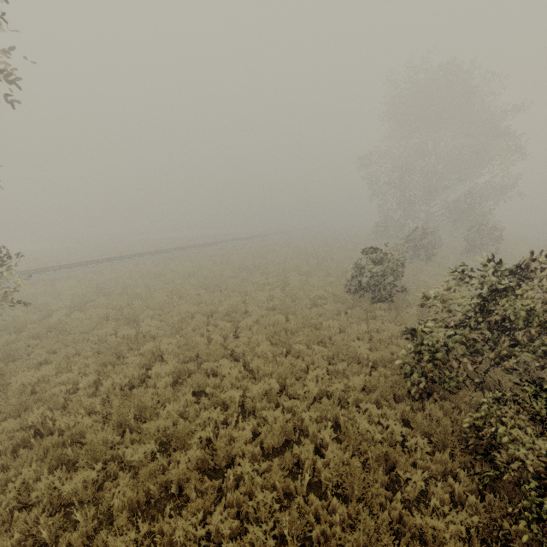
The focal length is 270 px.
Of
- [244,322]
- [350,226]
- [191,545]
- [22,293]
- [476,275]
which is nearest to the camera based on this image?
[191,545]

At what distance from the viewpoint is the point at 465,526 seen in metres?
4.21

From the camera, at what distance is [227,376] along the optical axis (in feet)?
24.5

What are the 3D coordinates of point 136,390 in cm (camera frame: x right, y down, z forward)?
(-366, 311, 730)

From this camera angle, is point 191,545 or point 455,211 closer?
point 191,545

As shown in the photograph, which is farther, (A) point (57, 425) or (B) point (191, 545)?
(A) point (57, 425)

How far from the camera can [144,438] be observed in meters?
5.79

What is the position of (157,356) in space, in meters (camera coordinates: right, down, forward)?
(-4.01, 2.89, 9.47)

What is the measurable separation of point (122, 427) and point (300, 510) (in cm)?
433

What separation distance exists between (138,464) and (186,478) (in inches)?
43.5

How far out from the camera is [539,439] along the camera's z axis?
155 inches

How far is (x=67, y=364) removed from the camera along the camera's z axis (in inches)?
346

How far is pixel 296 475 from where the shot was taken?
4758mm

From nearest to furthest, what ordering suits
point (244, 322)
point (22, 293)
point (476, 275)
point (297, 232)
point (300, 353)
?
1. point (476, 275)
2. point (300, 353)
3. point (244, 322)
4. point (22, 293)
5. point (297, 232)

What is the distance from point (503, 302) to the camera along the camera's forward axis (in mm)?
5680

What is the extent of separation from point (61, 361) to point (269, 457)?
7.28 metres

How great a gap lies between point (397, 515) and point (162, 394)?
565 cm

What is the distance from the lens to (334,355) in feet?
29.1

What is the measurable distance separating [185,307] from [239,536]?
10511 mm

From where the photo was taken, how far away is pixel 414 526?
415 centimetres

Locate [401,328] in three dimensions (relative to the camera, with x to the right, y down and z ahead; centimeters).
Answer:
(519, 224, 1112)

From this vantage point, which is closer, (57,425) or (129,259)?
(57,425)
